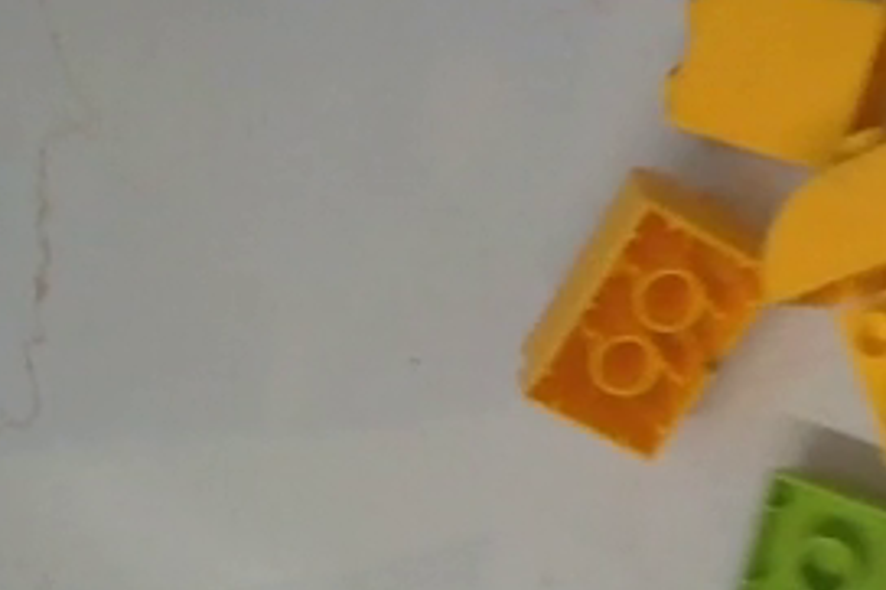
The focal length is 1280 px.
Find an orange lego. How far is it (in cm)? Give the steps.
Position in the image: (656, 301)
Endpoints: (574, 269), (721, 361)
Apparent size = √((721 - 574)² + (361 - 269)²) = 173 px
True size ≈ 3.4 cm
Distance from the camera = focal length × true size / apparent size = 1280 × 3.4 / 173 = 25.2 cm
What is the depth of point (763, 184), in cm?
26.1
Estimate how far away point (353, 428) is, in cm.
32.7
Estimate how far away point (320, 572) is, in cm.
33.8
